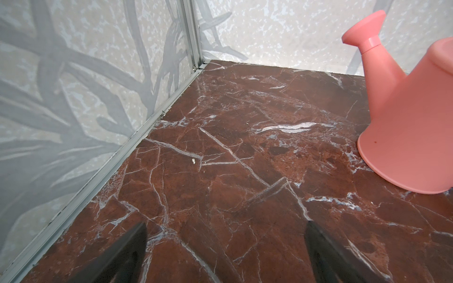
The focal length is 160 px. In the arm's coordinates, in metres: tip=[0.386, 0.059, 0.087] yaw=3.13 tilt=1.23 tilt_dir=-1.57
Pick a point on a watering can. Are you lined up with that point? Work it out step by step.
Watering can: pixel (404, 122)
Going straight down, the gripper lands at: (230, 257)
Error right in the image ≈ 0.176 m
Error up in the image ≈ 0.089 m
Image right, in the arm's axes = (cos(yaw), sin(yaw)) = (cos(3.13), sin(3.13)) = (-1.000, 0.012)
Image up, in the arm's axes = (-sin(yaw), cos(yaw)) = (-0.012, -1.000)
Move = error right × image right + error up × image up = 0.176 × (-1.000, 0.012) + 0.089 × (-0.012, -1.000) = (-0.177, -0.087) m
New position = tip + move = (0.386, 0.059) + (-0.177, -0.087) = (0.209, -0.028) m
Length of the move = √((-0.177)² + (-0.087)²) = 0.197 m
Lined up (within 0.02 m)? 0.197 ≥ 0.02, so no
